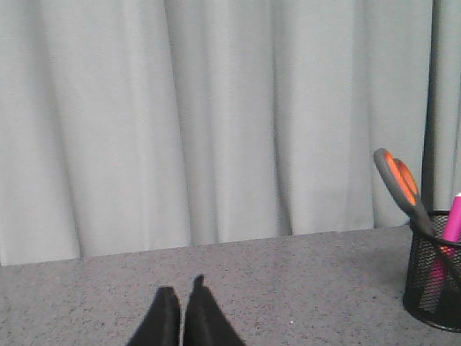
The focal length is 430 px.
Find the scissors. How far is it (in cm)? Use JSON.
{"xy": [397, 176], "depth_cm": 43.2}
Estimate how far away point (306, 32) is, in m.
0.56
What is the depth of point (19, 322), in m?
0.47
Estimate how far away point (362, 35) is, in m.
0.56
